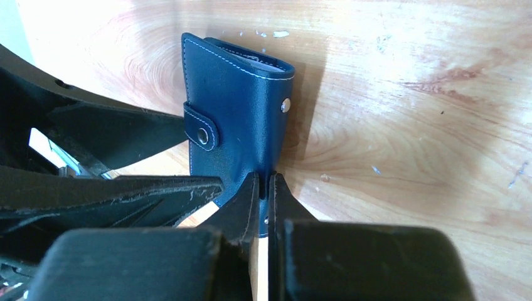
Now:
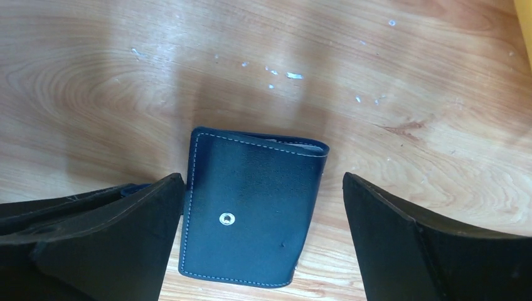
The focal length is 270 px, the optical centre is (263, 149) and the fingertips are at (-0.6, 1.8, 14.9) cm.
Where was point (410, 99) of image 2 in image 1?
[442, 31]
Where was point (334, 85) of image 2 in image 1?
[320, 35]
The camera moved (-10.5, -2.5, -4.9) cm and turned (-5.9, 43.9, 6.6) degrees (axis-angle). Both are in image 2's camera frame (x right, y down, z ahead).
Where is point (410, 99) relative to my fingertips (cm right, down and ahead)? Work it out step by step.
In image 1: (442, 31)
Lens distortion: small
Corrected for the turn = (442, 31) rotated by (5.9, -43.9, -6.6) degrees = (202, 9)
Parallax in x = 202 - 410 = -208 px
Pixels from centre = 202 - 263 = -61 px
Depth = (focal length * move right - pixels from centre * move ahead) / parallax = (270 * (-10.5) - (-61) * (-4.9)) / (-208) = (-2835 - 298.9) / (-208) = -3133.9 / (-208) = 15.1 cm
Right of the camera = (x - centre x) * depth / focal length = (410 - 263) * 15.1 / 270 = 8.2 cm
Down from the camera = (y - centre y) * depth / focal length = (99 - 149) * 15.1 / 270 = -2.8 cm
From the fingertips = (right, down, depth) - fingertips = (8.2, -2.8, 15.1) - (-0.6, 1.8, 14.9) = (8.8, -4.6, 0.2) cm
Would closing now pinch that exact spot? no
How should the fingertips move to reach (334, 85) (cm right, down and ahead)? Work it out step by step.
In image 1: (320, 35)
Lens distortion: small
Corrected for the turn = (320, 35) rotated by (5.9, -43.9, -6.6) degrees = (70, -18)
Parallax in x = 70 - 334 = -264 px
Pixels from centre = 70 - 263 = -193 px
Depth = (focal length * move right - pixels from centre * move ahead) / parallax = (270 * (-10.5) - (-193) * (-4.9)) / (-264) = (-2835 - 945.7) / (-264) = -3780.7 / (-264) = 14.3 cm
Right of the camera = (x - centre x) * depth / focal length = (334 - 263) * 14.3 / 270 = 3.8 cm
Down from the camera = (y - centre y) * depth / focal length = (85 - 149) * 14.3 / 270 = -3.4 cm
From the fingertips = (right, down, depth) - fingertips = (3.8, -3.4, 14.3) - (-0.6, 1.8, 14.9) = (4.4, -5.2, -0.6) cm
Would closing now pinch that exact spot? no
